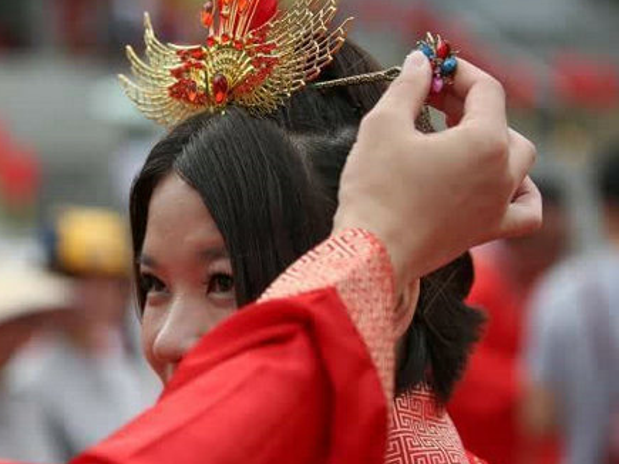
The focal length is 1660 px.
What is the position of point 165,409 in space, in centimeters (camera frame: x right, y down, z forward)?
(-11, 14, 129)

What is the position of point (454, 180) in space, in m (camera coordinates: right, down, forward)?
(0.12, -0.04, 1.36)

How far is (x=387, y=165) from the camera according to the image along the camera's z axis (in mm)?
1375

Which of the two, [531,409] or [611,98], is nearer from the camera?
[531,409]

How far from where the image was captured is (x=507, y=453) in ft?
15.4

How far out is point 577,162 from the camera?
51.9 feet

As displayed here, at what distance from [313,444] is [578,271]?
3.07 meters

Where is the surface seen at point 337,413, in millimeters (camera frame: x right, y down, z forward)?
(22, 142, 1298)

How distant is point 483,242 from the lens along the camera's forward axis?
1.42 meters

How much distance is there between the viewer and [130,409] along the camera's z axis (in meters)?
4.76

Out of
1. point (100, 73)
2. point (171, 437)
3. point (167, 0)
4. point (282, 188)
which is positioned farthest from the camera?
point (167, 0)

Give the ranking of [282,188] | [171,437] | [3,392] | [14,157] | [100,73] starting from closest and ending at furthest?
[171,437]
[282,188]
[3,392]
[14,157]
[100,73]

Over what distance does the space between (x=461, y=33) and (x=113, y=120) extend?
6.53m

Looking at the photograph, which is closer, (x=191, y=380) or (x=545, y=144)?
(x=191, y=380)

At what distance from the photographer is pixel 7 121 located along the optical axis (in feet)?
62.8

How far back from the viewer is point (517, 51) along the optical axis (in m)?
23.1

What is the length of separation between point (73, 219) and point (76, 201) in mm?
11857

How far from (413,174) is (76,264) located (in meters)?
3.79

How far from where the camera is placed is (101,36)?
25602mm

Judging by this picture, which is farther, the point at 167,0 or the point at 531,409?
the point at 167,0

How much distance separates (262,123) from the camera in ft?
5.95

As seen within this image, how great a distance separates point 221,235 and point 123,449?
54 cm

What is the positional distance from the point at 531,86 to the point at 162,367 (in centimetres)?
1709
